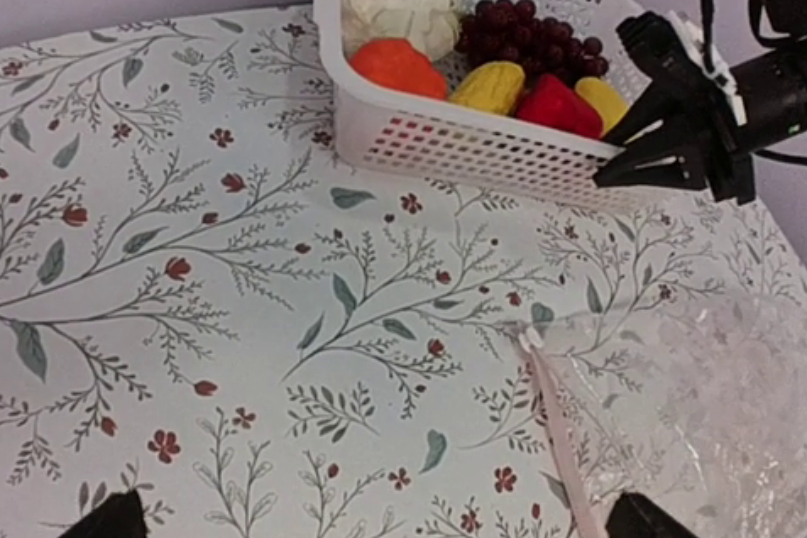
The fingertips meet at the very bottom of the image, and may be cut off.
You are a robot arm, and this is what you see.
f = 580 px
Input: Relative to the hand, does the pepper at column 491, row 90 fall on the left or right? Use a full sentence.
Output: To center on the pepper at column 491, row 90, the arm must translate right.
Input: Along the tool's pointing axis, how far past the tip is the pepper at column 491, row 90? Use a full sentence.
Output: In the gripper's forward direction, the gap from the tips to the pepper at column 491, row 90 measures 38.2 cm.
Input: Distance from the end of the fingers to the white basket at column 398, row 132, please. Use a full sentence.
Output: The white basket is located 29.7 cm from the end effector's fingertips.
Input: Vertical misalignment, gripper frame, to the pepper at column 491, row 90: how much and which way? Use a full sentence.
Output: To bring the jaws onto the pepper at column 491, row 90 vertically in the wrist view, the gripper should travel 0.5 cm up.
